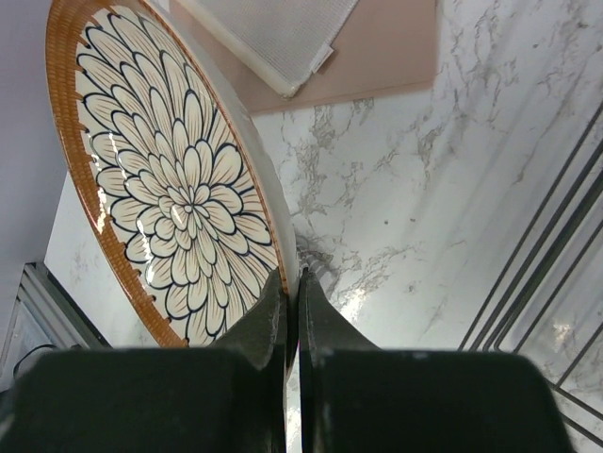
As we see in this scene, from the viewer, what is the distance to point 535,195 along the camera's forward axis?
262 mm

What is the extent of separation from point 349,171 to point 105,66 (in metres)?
0.212

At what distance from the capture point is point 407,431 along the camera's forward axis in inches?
1.18

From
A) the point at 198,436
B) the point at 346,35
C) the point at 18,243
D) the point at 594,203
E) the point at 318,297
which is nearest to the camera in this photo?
the point at 198,436

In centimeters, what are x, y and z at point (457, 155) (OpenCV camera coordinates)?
(12.4, -5.7, 28.9)

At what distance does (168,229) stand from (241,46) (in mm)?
241

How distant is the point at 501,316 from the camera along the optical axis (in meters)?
0.273

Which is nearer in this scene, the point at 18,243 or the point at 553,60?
the point at 553,60

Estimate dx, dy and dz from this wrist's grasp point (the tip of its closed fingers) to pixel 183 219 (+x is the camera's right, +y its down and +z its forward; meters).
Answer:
(-0.066, -0.025, 0.065)

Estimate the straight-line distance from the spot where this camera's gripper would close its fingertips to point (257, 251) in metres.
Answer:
0.027

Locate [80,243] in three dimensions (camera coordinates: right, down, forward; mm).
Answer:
(-348, 25, 581)

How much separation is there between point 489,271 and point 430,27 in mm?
199

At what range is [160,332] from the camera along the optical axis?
0.238m

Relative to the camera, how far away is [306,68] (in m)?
0.346

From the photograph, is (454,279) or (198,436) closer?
(198,436)

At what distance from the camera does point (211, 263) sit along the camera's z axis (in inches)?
8.12

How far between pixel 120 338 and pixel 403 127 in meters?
0.475

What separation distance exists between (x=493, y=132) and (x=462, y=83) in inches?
1.83

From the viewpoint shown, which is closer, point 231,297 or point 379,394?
point 379,394

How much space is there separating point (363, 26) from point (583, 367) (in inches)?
12.29

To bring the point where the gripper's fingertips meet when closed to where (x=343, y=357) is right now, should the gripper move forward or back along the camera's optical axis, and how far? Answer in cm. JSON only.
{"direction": "back", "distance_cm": 11.5}

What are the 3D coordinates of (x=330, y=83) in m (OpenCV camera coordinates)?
(0.028, -0.134, 0.343)

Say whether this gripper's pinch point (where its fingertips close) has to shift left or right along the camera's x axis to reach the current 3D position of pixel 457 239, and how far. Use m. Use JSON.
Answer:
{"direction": "right", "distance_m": 0.126}

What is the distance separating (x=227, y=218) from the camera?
0.585 ft

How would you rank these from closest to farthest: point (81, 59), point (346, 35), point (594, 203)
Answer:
1. point (81, 59)
2. point (594, 203)
3. point (346, 35)

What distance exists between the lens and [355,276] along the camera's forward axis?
0.335m

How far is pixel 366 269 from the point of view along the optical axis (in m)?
0.329
